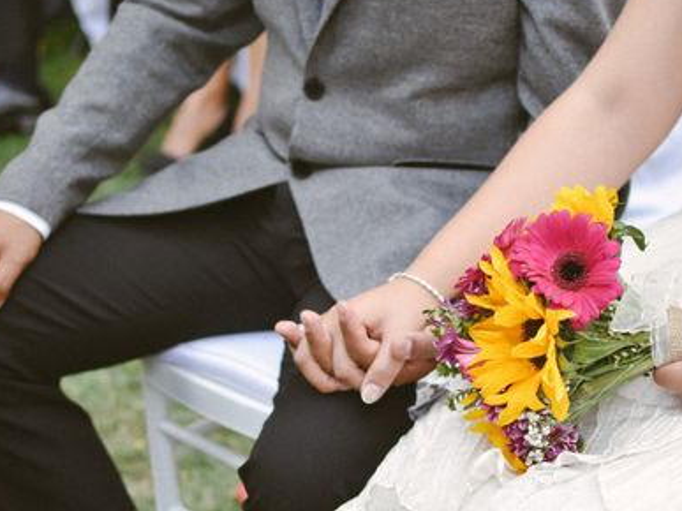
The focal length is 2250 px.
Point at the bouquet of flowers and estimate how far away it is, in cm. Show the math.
Location: (550, 328)
Edges: (487, 437), (617, 198)
Span in pixels = sqrt((617 - 487)^2 + (437 - 198)^2) = 272 px
Real span: about 22.5 cm
Depth = focal length * real span / span in pixels = 2250 * 22.5 / 272 = 186.1 cm
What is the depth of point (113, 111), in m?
2.432
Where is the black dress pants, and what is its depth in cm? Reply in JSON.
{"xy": [73, 466], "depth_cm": 234.5}
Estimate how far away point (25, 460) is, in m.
2.327
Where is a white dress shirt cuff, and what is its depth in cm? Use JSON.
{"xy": [20, 215], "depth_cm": 233.6}
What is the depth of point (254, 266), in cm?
237.5
